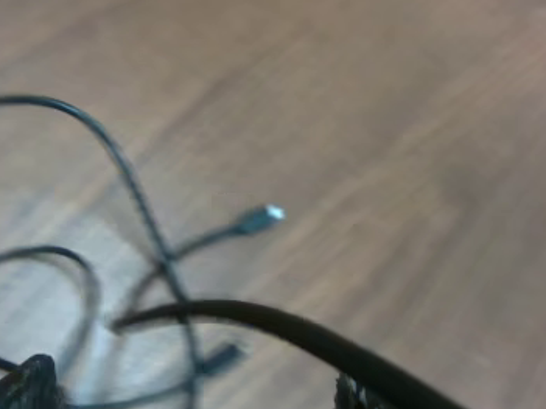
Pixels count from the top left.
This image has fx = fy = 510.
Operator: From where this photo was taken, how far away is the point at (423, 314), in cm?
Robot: Close to 34.2 centimeters.
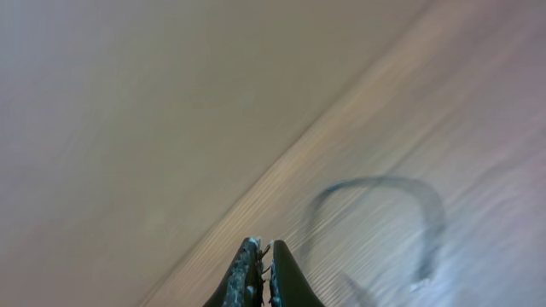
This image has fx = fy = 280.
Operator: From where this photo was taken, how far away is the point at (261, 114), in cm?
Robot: Close to 45.5 centimeters.
